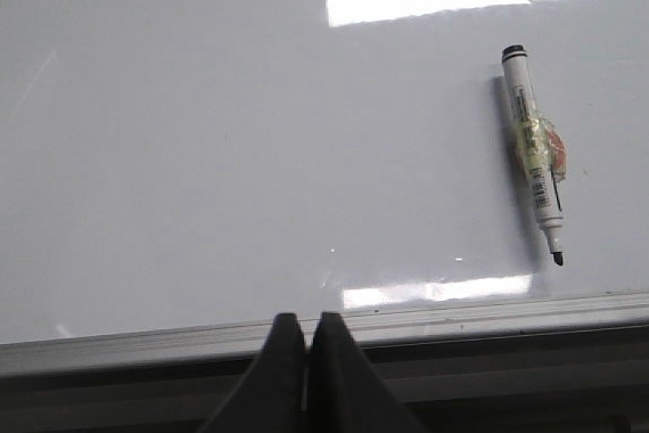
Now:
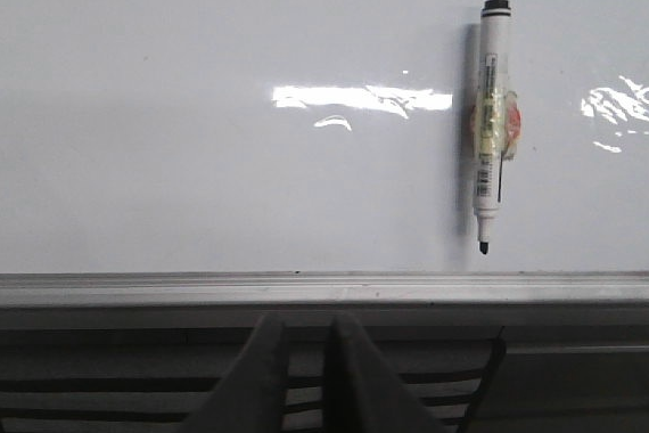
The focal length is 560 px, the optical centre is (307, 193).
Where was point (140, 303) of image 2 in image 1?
[225, 355]
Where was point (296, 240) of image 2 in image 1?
[370, 281]
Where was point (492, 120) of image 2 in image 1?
[533, 138]
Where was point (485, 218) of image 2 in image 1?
[551, 227]
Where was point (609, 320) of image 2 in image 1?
out of view
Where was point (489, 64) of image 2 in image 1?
[518, 94]
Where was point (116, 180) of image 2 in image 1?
[201, 240]
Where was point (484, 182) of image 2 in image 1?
[541, 194]
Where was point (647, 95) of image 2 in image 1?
out of view
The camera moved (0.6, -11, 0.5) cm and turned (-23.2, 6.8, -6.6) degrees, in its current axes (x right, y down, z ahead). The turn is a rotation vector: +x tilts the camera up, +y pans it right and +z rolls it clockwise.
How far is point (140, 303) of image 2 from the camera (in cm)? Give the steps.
Match in image 1: (225, 355)
Lens distortion: small
With the camera's turn undone = (225, 355) rotated by (23.2, -6.8, 6.6) degrees = (153, 111)
Disparity in y = 111 − 303 = -192 px
Pixels from centre = 111 − 193 = -82 px
Depth = (focal length × move down − pixels from centre × move ahead) / disparity = (560 × (-11) − (-82) × 0.5) / (-192) = (-6160 − (-41)) / (-192) = -6119 / (-192) = 31.9 cm
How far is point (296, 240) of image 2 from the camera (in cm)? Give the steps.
Match in image 1: (370, 281)
Lens distortion: small
With the camera's turn undone = (370, 281) rotated by (23.2, -6.8, 6.6) degrees = (306, 54)
Disparity in y = 54 − 240 = -186 px
Pixels from centre = 54 − 193 = -139 px
Depth = (focal length × move down − pixels from centre × move ahead) / disparity = (560 × (-11) − (-139) × 0.5) / (-186) = (-6160 − (-69.5)) / (-186) = -6090.5 / (-186) = 32.7 cm
